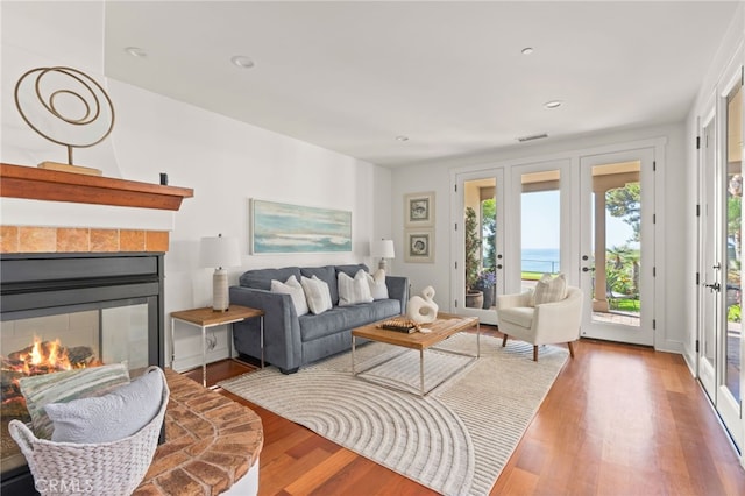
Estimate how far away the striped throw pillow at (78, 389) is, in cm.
123.1
